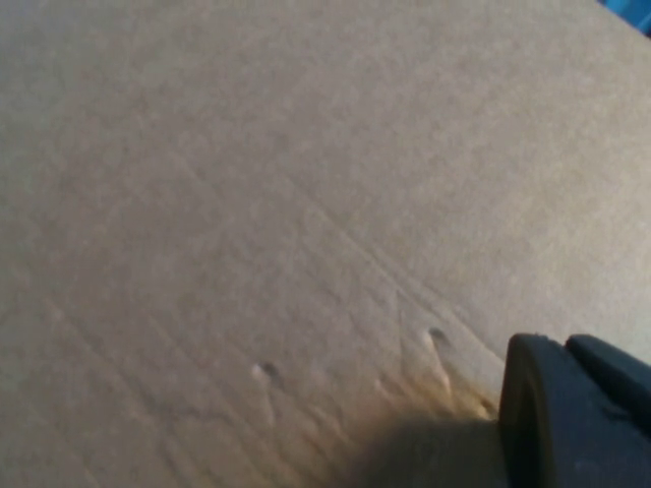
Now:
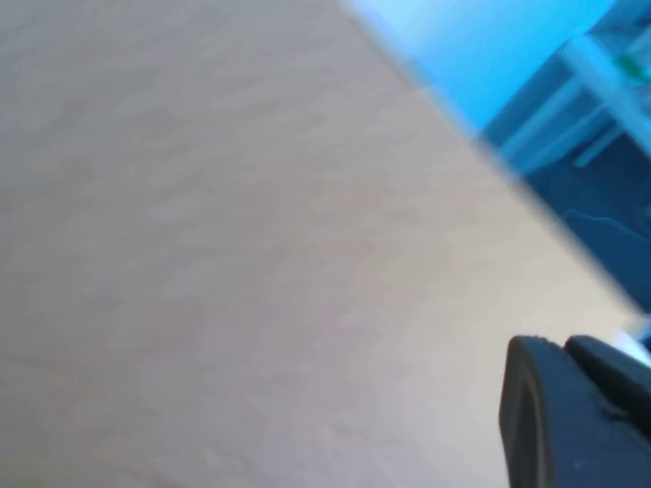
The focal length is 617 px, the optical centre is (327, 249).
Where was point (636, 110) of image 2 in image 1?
out of view
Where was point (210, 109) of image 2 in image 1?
[323, 48]
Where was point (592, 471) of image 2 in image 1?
on the gripper
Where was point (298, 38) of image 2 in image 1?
out of view
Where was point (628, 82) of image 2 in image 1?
out of view
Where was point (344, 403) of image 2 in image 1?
hidden
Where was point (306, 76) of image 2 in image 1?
out of view
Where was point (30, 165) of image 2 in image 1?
[130, 169]
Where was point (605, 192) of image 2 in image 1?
out of view
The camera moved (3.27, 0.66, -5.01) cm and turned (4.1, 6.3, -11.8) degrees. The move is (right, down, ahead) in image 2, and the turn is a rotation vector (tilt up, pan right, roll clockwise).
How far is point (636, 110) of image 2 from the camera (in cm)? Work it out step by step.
Same point in image 1: out of view, so can't triangulate
Estimated depth ≈ 104.4 cm
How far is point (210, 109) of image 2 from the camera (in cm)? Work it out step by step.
Same point in image 1: (323, 48)
Lens distortion: small
Without the rotation = (323, 48) rotated by (-4.1, -6.3, 11.8) degrees = (292, 91)
Parallax in x = 292 − 210 = 82 px
Pixels from centre = 292 − 327 = -35 px
Depth = (focal length × move right − pixels from centre × move ahead) / parallax = (617 × 3.27 − (-35) × (-5.01)) / 82 = (2017.59 − 175.35) / 82 = 1842.24 / 82 = 22.5 cm
